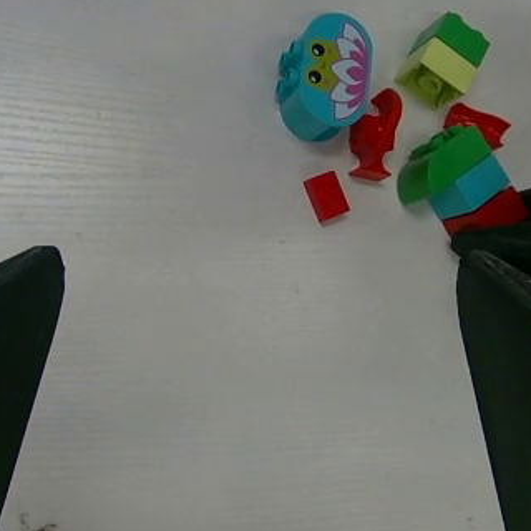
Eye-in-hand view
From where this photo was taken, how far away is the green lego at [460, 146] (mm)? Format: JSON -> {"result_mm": 346}
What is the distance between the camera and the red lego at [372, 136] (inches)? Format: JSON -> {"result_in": 14}
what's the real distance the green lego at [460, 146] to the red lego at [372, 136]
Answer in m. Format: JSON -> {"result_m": 0.05}
